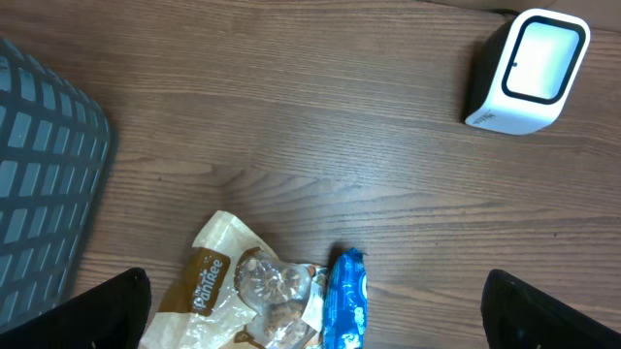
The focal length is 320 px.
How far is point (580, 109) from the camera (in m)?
0.423
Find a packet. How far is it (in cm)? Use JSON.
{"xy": [243, 303], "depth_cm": 34.9}
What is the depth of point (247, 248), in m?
0.354
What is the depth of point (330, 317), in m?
0.355
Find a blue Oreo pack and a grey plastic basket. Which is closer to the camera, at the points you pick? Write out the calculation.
Blue Oreo pack: pixel (345, 297), depth ≈ 34.9 cm
Grey plastic basket: pixel (56, 135), depth ≈ 27.0 cm
Comparison: 27.0 < 34.9
Closer: grey plastic basket
